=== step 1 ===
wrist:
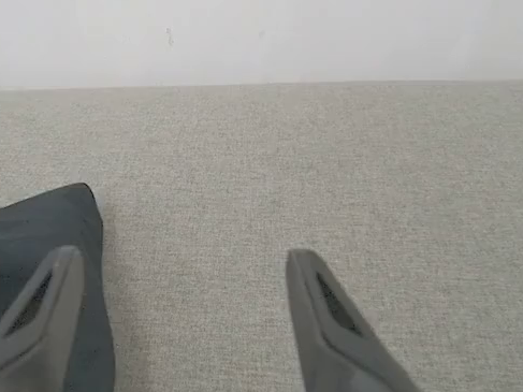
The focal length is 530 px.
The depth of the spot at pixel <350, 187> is 34.8 cm.
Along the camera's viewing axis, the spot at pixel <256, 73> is 64.7 cm out.
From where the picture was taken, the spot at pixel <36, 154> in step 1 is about 37.9 cm away.
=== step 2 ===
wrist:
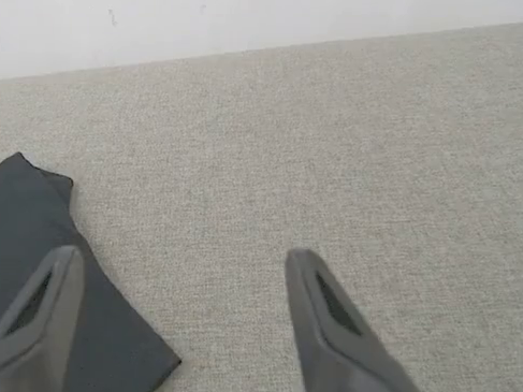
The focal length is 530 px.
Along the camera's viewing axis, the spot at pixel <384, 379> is 8.0 cm out.
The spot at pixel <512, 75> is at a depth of 41.6 cm.
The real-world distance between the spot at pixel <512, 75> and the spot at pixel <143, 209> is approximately 29.2 cm.
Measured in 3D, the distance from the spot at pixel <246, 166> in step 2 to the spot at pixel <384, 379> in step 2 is 25.7 cm.
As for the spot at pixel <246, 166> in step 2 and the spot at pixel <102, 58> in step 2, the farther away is the spot at pixel <102, 58> in step 2.
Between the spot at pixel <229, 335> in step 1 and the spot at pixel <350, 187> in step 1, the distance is 13.7 cm.
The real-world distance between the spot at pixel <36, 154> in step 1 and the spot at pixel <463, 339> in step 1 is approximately 30.2 cm.
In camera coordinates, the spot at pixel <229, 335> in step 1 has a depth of 25.6 cm.
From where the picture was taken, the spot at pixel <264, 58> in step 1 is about 63.6 cm away.
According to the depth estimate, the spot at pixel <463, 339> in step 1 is 26.1 cm from the camera.
